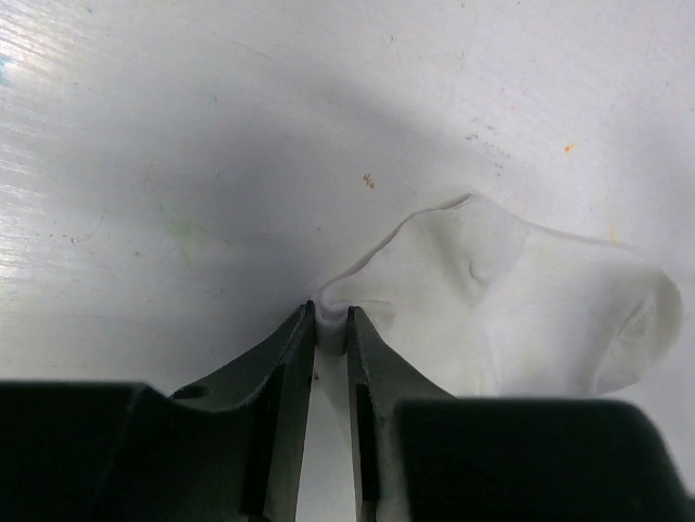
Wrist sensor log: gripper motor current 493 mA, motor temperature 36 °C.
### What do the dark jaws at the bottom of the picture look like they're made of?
Black plastic or rubber

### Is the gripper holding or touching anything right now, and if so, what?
A thin white cloth or tissue

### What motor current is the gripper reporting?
The gripper motor current is 493 mA.

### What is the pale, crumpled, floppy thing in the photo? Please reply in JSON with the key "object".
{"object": "piece of thin white cloth or tissue"}

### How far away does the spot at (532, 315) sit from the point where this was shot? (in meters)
About 0.207 metres.

